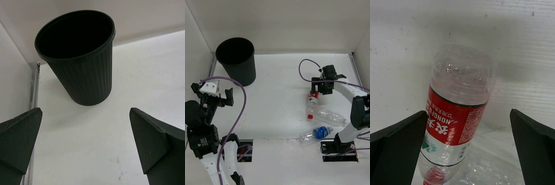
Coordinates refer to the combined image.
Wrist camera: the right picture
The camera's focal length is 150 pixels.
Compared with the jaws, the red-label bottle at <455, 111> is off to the left.
